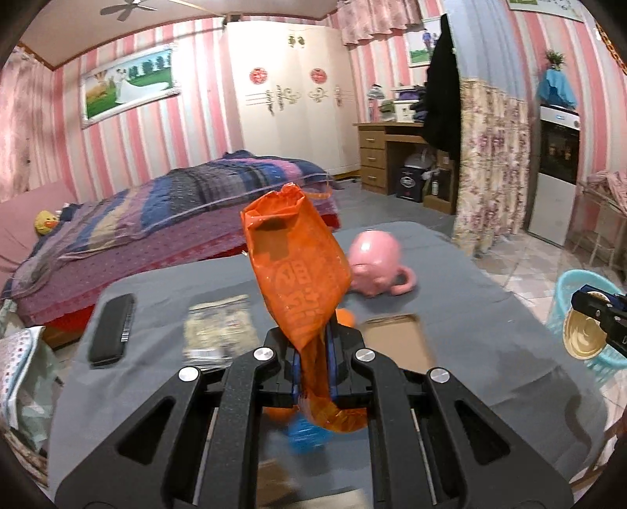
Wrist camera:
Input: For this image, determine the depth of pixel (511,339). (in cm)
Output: ~21.1 cm
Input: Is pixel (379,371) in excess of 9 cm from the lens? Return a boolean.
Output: False
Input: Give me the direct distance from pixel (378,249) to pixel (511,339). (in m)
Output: ~0.223 m
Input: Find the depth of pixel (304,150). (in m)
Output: ~2.661 m
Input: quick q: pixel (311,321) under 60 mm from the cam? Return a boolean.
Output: False
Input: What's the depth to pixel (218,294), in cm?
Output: ~35.4 cm
